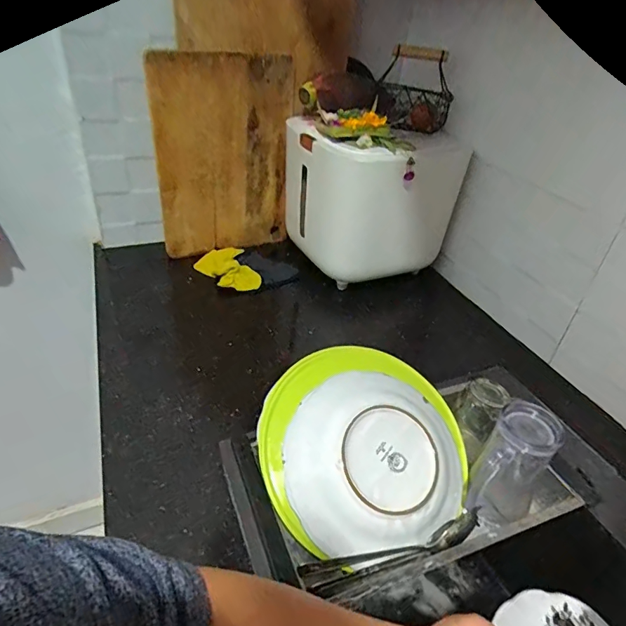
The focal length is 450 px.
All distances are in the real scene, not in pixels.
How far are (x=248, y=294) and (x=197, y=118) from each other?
12.51 inches

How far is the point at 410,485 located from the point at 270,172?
63.8 cm

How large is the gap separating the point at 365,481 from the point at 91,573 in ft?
0.896

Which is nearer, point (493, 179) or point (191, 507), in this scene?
point (191, 507)

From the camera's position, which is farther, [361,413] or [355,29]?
[355,29]

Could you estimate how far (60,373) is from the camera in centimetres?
103.9

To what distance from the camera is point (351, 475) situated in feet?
1.472

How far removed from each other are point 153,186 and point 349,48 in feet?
1.490

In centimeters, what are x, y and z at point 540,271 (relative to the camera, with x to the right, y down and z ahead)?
(38.3, -7.0, 75.8)

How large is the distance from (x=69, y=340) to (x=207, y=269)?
441mm

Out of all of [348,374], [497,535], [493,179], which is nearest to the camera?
[497,535]

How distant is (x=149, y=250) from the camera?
0.922 metres

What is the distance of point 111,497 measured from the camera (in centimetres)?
45.1

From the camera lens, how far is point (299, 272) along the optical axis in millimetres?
844

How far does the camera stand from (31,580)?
0.211 meters

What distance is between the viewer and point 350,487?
44.5 cm

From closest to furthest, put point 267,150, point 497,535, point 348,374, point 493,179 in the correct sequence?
point 497,535
point 348,374
point 493,179
point 267,150

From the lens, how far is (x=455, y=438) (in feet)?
1.797

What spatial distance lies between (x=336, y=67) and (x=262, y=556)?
0.830 meters

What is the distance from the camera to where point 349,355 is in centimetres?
56.2

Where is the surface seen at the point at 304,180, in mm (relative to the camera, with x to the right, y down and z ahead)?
(-15, -229, 776)

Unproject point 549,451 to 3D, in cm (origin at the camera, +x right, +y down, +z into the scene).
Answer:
(24.3, 14.2, 46.0)

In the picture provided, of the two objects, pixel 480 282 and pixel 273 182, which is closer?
pixel 480 282
